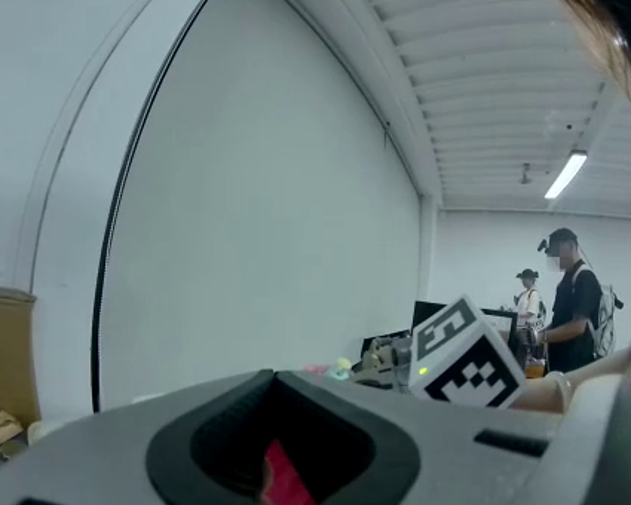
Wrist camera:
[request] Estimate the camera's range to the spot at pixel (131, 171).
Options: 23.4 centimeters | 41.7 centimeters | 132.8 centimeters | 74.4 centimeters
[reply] 41.7 centimeters
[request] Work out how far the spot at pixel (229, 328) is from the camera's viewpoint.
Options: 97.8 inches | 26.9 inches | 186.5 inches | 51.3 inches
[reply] 26.9 inches
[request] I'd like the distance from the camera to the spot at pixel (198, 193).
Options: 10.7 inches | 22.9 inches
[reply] 22.9 inches
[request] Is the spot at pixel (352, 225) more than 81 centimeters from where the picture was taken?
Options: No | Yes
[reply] Yes
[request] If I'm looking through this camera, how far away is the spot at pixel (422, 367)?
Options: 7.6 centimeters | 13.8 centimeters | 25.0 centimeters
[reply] 13.8 centimeters
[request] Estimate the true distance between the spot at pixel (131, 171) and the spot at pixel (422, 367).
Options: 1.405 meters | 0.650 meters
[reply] 0.650 meters
